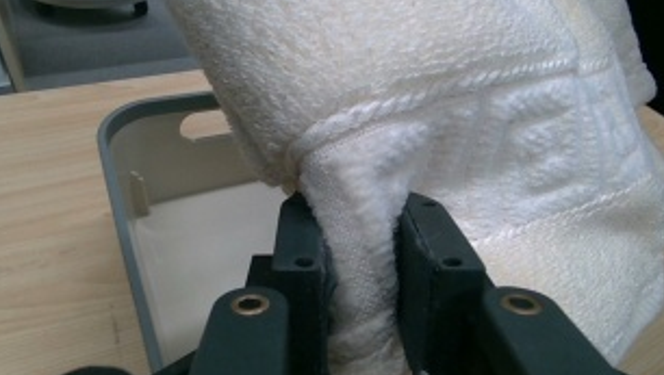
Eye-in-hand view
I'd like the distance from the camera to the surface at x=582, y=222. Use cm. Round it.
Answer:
About 12 centimetres.
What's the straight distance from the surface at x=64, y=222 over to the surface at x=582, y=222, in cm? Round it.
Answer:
About 33 centimetres.
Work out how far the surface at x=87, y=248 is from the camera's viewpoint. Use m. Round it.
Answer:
About 0.32 metres.
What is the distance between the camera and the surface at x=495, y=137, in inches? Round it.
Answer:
About 4 inches.
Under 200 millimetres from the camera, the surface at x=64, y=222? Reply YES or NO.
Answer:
NO.
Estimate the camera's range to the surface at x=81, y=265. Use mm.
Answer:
About 307 millimetres.
